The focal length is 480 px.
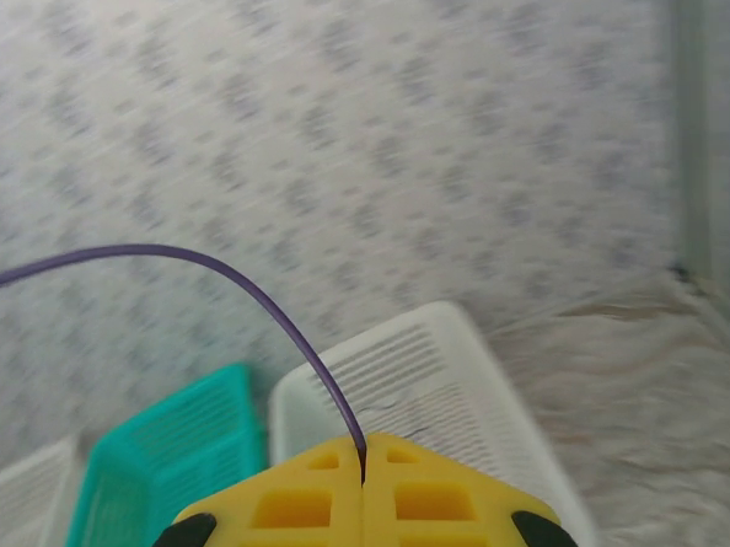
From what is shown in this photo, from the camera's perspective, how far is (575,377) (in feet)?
1.88

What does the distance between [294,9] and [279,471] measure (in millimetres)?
482

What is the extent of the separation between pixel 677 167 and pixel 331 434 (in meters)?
0.54

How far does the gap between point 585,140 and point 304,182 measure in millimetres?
327

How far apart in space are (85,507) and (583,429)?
2.048 ft

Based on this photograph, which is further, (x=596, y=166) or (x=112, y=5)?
(x=596, y=166)

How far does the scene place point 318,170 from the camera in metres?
0.56

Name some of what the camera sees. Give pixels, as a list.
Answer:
- thin strand [268, 303]

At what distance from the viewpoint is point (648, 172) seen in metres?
0.58

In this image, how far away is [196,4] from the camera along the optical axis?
45.3 centimetres

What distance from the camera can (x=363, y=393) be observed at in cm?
64.7

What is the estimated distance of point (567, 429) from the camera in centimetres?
53.0

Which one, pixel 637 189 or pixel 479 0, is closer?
pixel 479 0

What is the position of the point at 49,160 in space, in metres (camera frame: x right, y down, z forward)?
(-0.356, -0.128, 0.532)

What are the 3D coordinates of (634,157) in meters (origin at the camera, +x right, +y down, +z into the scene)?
(0.316, -0.136, 0.566)

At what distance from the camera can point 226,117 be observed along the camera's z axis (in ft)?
1.69

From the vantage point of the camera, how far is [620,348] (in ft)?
1.89

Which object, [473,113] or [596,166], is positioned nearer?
[473,113]
